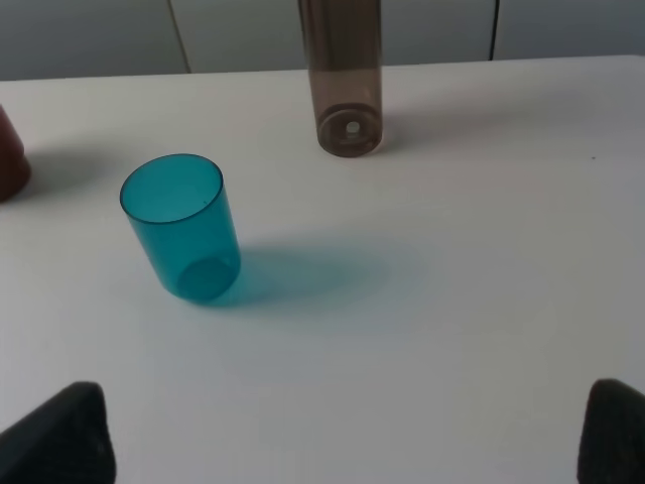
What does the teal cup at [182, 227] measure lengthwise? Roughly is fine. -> 11 cm
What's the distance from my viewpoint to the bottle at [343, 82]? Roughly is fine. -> 50 cm
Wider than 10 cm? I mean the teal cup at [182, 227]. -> no
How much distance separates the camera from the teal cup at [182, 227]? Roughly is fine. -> 39 cm
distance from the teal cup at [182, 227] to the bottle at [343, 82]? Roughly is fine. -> 19 cm
